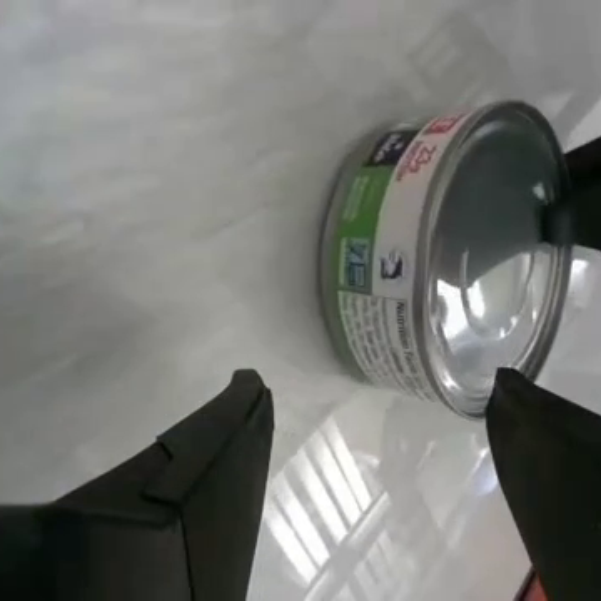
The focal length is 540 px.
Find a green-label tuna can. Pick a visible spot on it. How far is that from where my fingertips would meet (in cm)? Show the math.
Where the fingertips would meet: at (378, 400), depth ≈ 11.0 cm
Green-label tuna can: at (444, 281), depth ≈ 13.2 cm
Forward = object depth − fingertip depth = 13.2 − 11.0 = 2.2 cm
Right of the fingertips ≈ 1.8 cm
Down from the fingertips ≈ -2.5 cm
Total distance = √(forward² + right² + down²) = √(2.2² + 1.8² + (-2.5)²) = 3.8 cm
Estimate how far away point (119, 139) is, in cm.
10.5
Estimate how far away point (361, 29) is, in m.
0.148
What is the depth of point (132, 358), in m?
0.114
